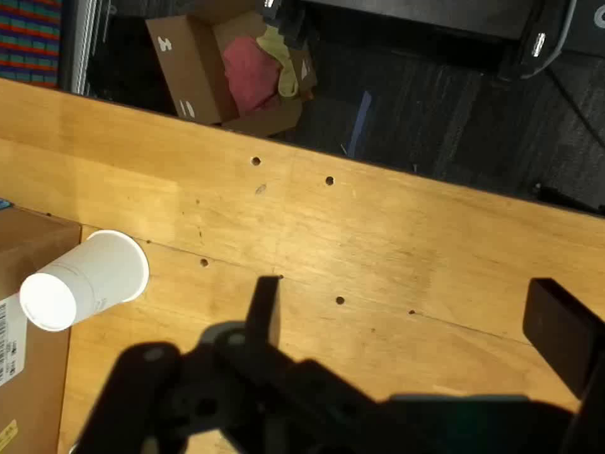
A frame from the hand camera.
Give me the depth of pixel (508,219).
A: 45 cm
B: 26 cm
A: 45 cm
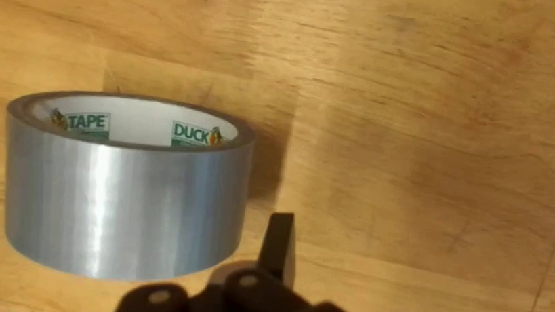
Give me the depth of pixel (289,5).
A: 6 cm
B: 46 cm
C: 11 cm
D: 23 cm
D: 23 cm
